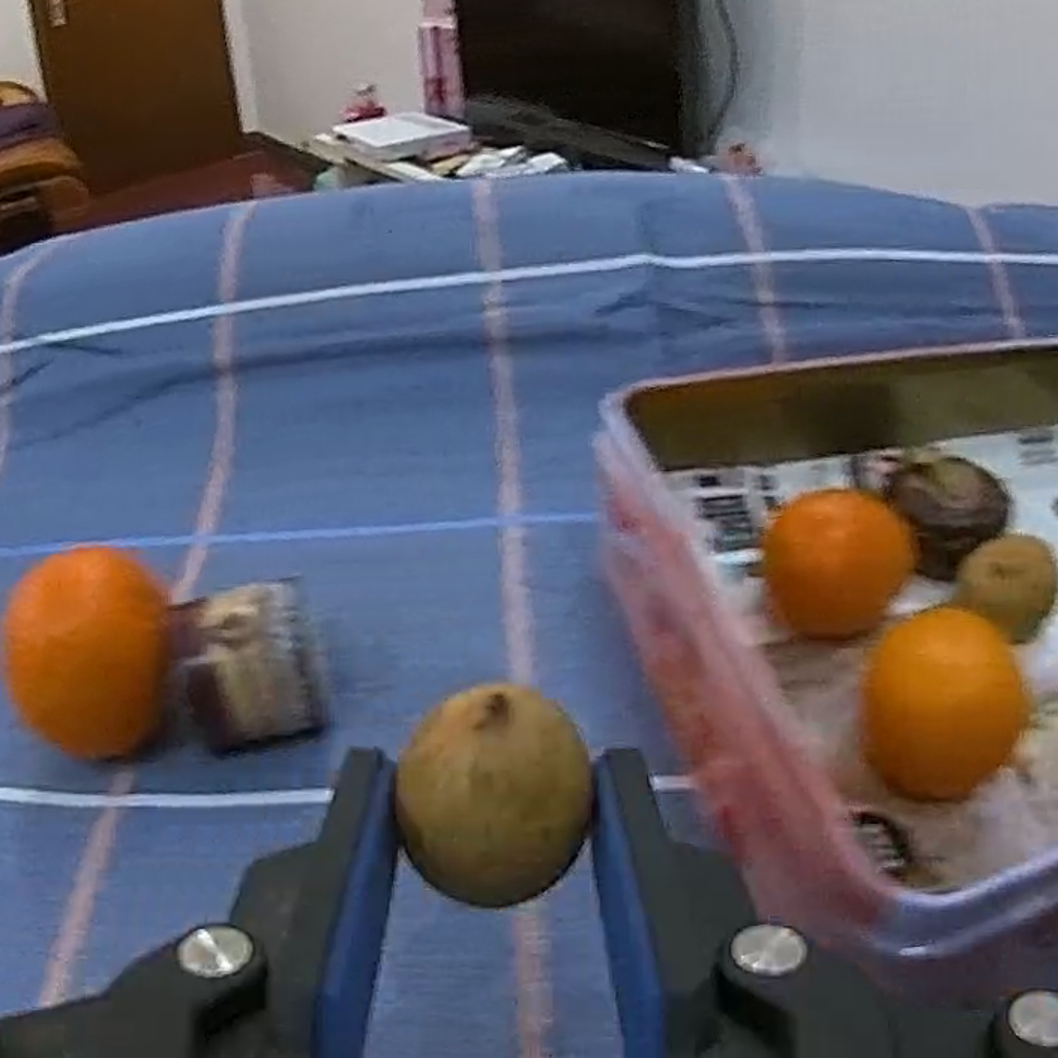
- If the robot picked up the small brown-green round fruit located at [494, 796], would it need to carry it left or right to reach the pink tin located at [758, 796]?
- right
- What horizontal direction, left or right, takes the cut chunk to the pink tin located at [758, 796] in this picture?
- right
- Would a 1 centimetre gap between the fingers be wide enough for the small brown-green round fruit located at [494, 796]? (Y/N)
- N
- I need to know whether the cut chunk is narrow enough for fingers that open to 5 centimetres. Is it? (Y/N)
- Y
